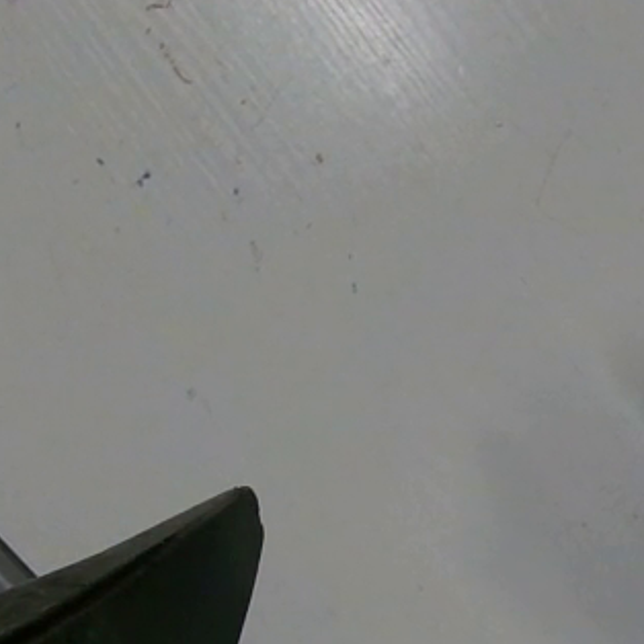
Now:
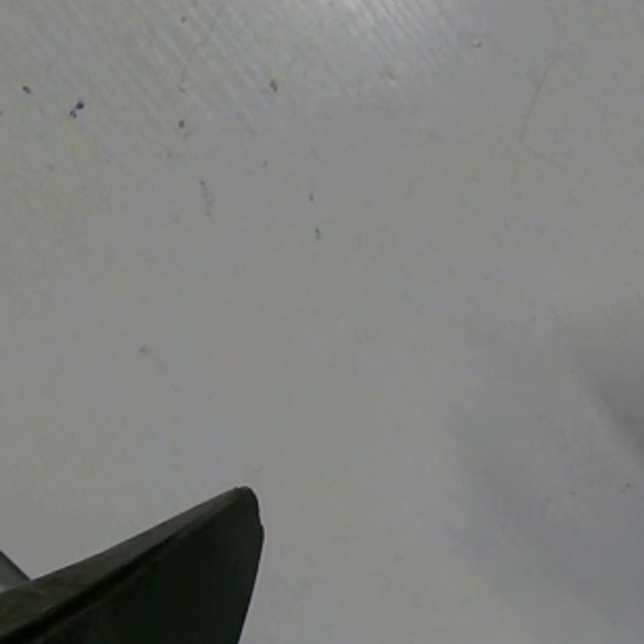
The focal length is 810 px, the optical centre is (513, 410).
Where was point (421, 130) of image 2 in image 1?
[449, 197]
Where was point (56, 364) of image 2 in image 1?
[109, 406]
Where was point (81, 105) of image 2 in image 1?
[147, 175]
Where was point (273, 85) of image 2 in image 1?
[319, 158]
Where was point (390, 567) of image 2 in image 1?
[412, 596]
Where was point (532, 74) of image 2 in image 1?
[547, 150]
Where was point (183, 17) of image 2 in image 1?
[242, 100]
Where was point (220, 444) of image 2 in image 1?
[257, 480]
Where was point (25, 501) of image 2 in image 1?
[70, 536]
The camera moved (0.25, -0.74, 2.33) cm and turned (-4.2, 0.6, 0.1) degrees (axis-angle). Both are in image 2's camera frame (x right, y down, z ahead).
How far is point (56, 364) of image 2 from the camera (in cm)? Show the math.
Same point in image 1: (109, 406)
Lens distortion: small
Corrected for the turn = (109, 406) rotated by (4.2, -0.6, -0.1) degrees = (97, 347)
Disparity in x = 97 − 56 = 41 px
Pixels from centre = 97 − 513 = -416 px
Depth = (focal length × move right − pixels from centre × move ahead) ÷ disparity = (810 × 0.25 − (-416) × 2.33) ÷ 41 = (202.5 − (-969.28)) ÷ 41 = 1171.78 ÷ 41 = 28.6 cm
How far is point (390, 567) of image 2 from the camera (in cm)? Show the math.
Same point in image 1: (412, 596)
Lens distortion: small
Corrected for the turn = (412, 596) rotated by (4.2, -0.6, -0.1) degrees = (405, 535)
Disparity in y = 535 − 567 = -32 px
Pixels from centre = 535 − 410 = 125 px
Depth = (focal length × move down − pixels from centre × move ahead) ÷ disparity = (810 × (-0.74) − 125 × 2.33) ÷ (-32) = (-599.4 − 291.25) ÷ (-32) = -890.65 ÷ (-32) = 27.8 cm
